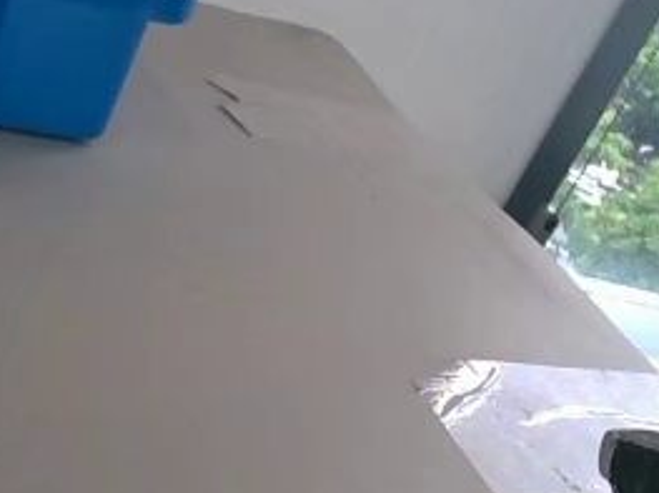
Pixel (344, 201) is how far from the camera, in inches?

Approx. 17.2 in

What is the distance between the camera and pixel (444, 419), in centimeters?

Approx. 29.9 cm

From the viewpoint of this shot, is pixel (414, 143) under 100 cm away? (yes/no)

Yes

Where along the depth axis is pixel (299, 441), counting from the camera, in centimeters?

Approx. 25.5 cm

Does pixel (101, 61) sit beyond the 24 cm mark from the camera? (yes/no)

Yes

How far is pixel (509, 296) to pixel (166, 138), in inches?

Approx. 6.2 in

